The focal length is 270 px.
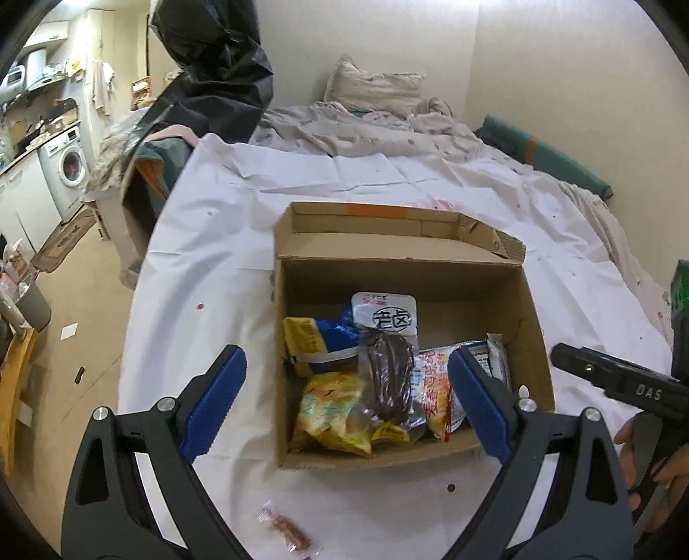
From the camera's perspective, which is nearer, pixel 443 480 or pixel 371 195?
pixel 443 480

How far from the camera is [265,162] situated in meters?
0.604

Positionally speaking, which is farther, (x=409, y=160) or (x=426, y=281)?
(x=409, y=160)

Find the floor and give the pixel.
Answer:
(86,267)

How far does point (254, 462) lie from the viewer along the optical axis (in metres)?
0.213

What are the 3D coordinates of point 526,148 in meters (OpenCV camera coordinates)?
(0.927, -0.657, 1.012)

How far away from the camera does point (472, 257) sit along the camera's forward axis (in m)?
0.277

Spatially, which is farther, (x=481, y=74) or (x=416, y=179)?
(x=481, y=74)

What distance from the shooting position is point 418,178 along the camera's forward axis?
2.423ft

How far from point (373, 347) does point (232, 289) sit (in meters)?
0.242

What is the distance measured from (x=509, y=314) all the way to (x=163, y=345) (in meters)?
0.455

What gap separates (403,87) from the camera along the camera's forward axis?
48.86 inches

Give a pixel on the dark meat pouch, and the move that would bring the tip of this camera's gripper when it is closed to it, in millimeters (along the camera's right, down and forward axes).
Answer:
[388,375], offset (38, 54, 95)

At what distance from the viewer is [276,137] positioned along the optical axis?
32.02 inches

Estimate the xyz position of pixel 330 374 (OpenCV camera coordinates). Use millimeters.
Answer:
(-16, 99, 254)

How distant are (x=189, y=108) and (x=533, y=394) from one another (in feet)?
2.760

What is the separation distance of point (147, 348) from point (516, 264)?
476 millimetres

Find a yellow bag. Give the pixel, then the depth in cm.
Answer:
[332,409], 21.4 cm

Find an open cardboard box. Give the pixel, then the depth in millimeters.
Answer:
[405, 259], 251 millimeters

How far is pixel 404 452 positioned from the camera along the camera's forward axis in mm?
187

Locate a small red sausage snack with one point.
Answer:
(284,528)

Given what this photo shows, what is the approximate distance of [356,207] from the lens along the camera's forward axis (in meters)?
0.406
